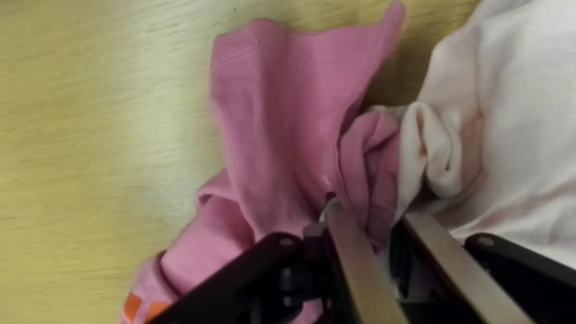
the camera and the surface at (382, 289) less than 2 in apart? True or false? false
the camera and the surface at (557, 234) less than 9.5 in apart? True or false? true
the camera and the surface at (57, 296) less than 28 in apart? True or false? true
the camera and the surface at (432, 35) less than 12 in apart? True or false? true
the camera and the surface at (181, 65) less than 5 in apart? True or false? false
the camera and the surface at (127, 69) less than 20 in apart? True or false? true
